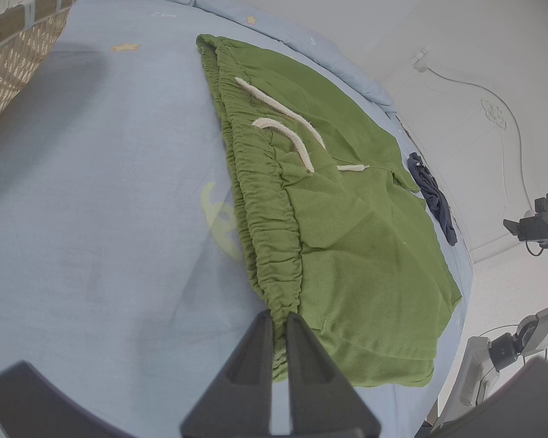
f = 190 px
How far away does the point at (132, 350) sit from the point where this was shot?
approximately 5.9 centimetres
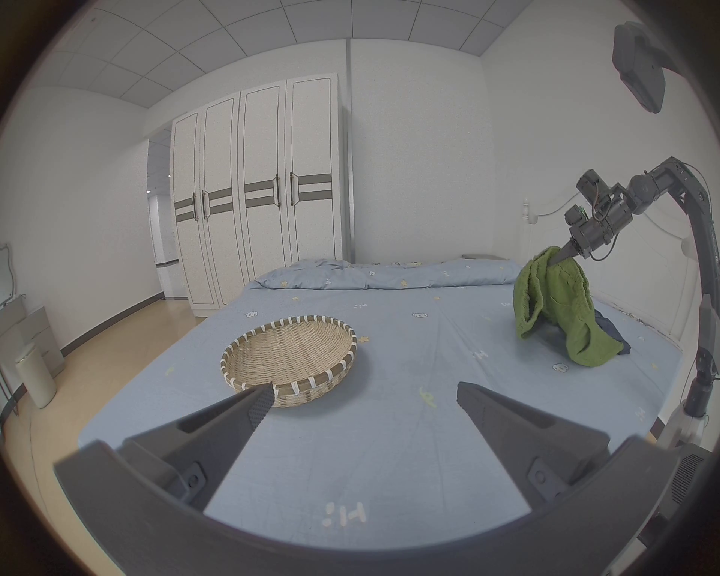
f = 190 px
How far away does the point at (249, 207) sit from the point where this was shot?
approximately 129.5 centimetres
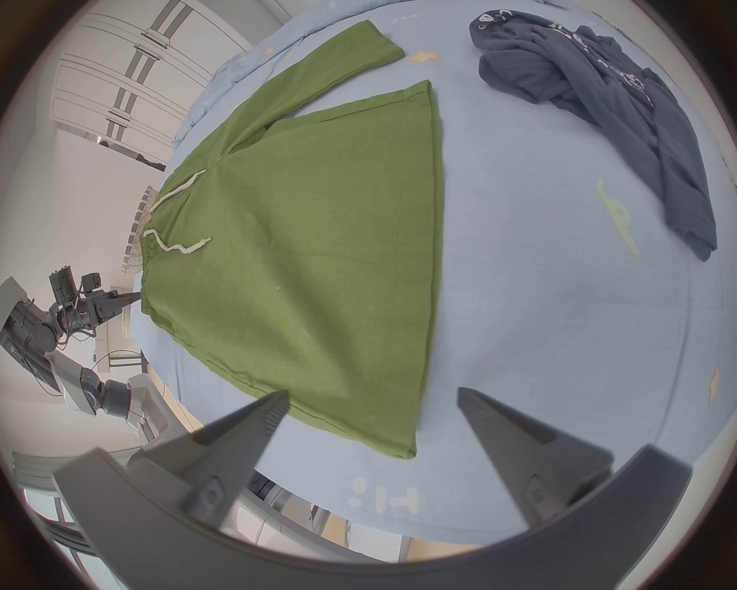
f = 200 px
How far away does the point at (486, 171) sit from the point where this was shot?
approximately 9.8 centimetres
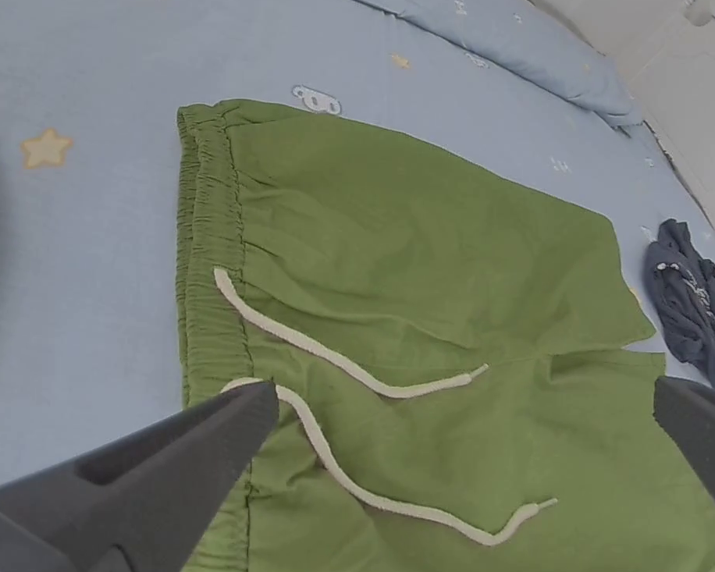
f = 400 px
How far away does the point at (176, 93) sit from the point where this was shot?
approximately 30.2 centimetres
